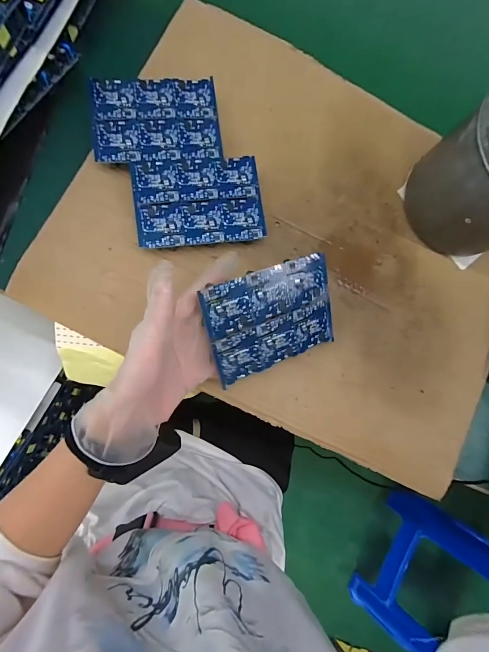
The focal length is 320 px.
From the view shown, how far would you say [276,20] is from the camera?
696 millimetres

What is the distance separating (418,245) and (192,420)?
0.400 m

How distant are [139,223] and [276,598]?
39.4 centimetres

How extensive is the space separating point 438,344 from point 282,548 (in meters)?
0.360

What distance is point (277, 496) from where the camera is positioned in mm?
491

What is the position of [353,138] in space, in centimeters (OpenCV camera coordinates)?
(13.0, -22.4, 39.9)

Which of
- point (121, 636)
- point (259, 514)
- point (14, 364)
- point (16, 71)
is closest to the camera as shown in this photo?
point (121, 636)

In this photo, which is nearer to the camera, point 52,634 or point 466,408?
point 52,634

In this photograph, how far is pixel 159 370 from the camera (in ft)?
0.816

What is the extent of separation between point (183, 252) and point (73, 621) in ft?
1.054

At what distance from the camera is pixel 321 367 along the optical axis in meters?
0.361

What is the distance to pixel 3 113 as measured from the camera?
31.3 cm

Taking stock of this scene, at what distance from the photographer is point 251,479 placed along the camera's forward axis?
47.8cm

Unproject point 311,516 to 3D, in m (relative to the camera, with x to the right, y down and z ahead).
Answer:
(0.224, 0.639, 1.072)

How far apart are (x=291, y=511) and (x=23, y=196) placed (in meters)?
1.118

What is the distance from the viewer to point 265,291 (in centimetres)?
30.0

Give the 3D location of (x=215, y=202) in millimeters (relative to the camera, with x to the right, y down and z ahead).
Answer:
(-31, -133, 353)

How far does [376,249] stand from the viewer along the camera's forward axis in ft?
1.290

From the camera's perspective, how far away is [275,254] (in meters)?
0.372

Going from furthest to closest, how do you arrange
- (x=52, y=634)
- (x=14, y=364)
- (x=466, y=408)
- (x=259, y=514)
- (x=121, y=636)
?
(x=14, y=364)
(x=259, y=514)
(x=466, y=408)
(x=121, y=636)
(x=52, y=634)

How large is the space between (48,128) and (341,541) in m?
1.290

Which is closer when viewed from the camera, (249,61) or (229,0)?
(249,61)

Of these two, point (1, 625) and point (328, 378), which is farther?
point (328, 378)
